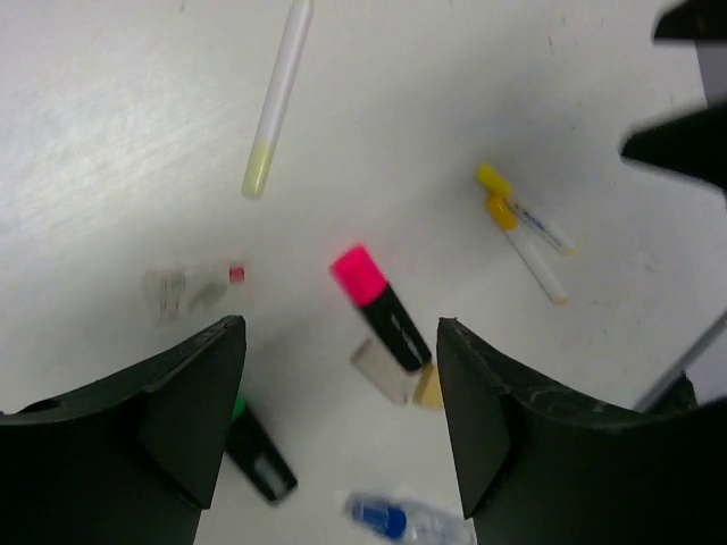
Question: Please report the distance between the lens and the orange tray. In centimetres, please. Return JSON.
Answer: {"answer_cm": null}

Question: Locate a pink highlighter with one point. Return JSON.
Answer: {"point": [381, 308]}

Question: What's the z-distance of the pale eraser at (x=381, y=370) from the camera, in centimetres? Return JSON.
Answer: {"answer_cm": 31.2}

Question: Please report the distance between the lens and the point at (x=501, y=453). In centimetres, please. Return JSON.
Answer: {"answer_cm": 8.1}

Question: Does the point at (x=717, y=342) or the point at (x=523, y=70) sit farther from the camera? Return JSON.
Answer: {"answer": "point at (x=717, y=342)"}

